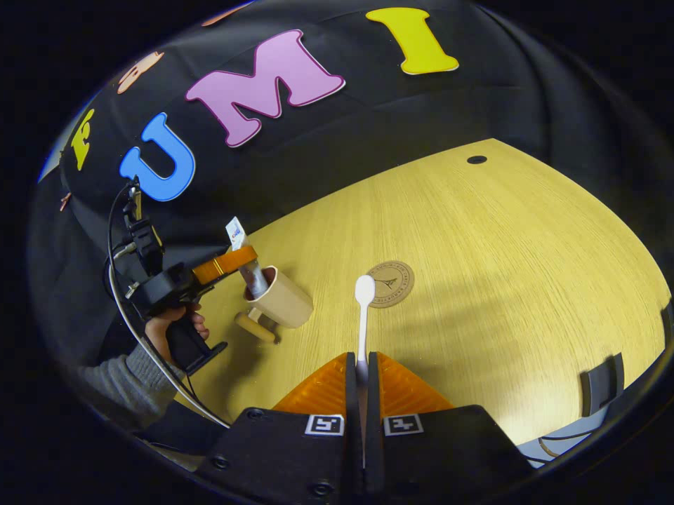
In the real scene, the cup at pixel (282, 303) and the bench at pixel (499, 252) are separated by 33.0cm, point to point.
The bench at pixel (499, 252) is at a depth of 25.4cm.
Taking depth into account, point (416, 242) and the coaster at pixel (392, 283) are 9.6cm apart.
